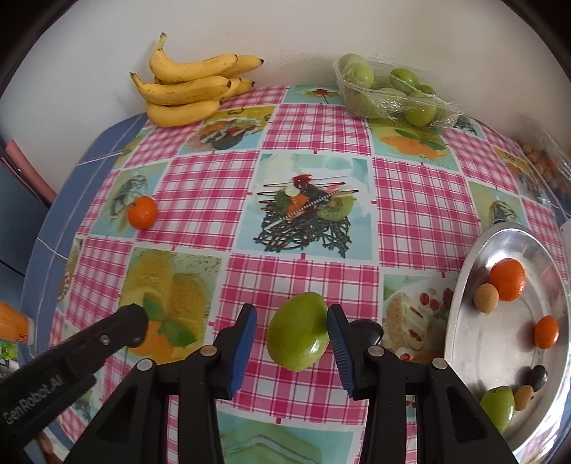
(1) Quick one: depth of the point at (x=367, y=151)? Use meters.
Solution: Its depth is about 0.214 meters.
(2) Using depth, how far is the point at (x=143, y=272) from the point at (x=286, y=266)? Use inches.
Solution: I'd say 5.6 inches.
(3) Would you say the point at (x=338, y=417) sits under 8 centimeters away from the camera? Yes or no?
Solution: No
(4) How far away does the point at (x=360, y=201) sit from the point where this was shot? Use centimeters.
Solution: Maybe 19.0 centimeters.
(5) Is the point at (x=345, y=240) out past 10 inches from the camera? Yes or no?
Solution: No
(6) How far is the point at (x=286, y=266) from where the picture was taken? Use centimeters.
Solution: About 17.2 centimeters.
